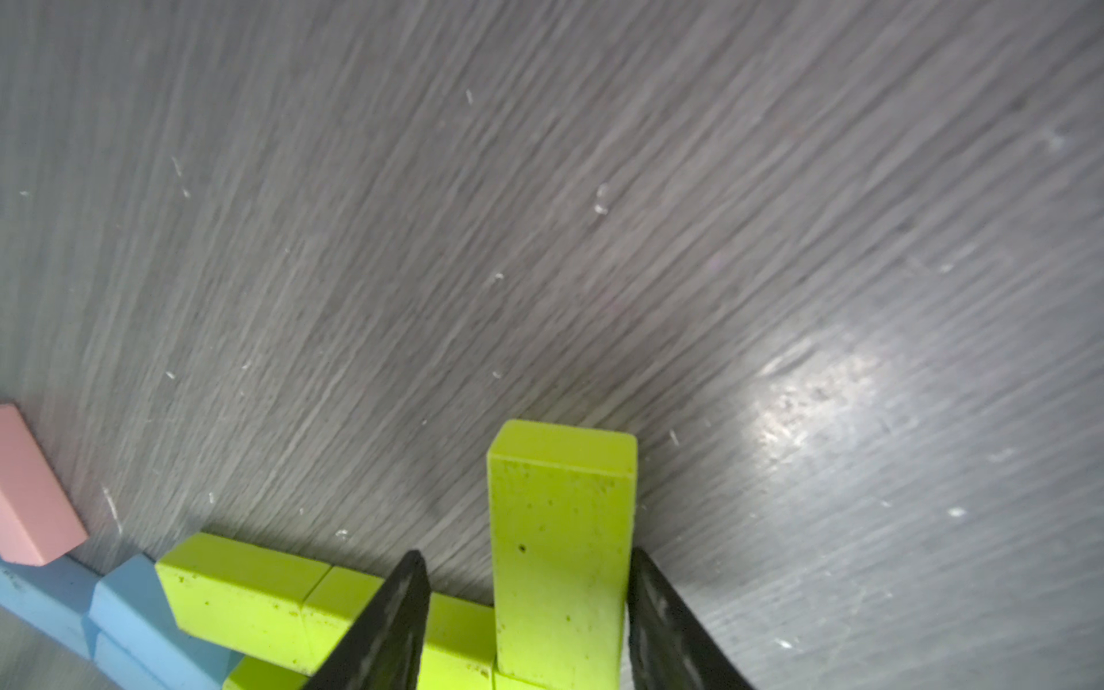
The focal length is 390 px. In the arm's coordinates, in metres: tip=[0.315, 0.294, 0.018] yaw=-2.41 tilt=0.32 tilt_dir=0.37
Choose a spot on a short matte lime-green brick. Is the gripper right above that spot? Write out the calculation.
Short matte lime-green brick: pixel (561, 472)
Spot straight below the gripper: (537, 567)
Error right in the image ≈ 0.007 m
Error up in the image ≈ 0.035 m
Image right, in the arm's axes = (cos(yaw), sin(yaw)) = (cos(-2.41), sin(-2.41)) = (-0.744, -0.668)
Image up, in the arm's axes = (-sin(yaw), cos(yaw)) = (0.668, -0.744)
Move = error right × image right + error up × image up = 0.007 × (-0.744, -0.668) + 0.035 × (0.668, -0.744) = (0.018, -0.031) m
Goal = tip + move = (0.315, 0.294) + (0.018, -0.031) = (0.333, 0.263) m
Distance to move = √(0.018² + (-0.031)²) = 0.036 m
Lined up (within 0.02 m)? 0.036 ≥ 0.02, so no
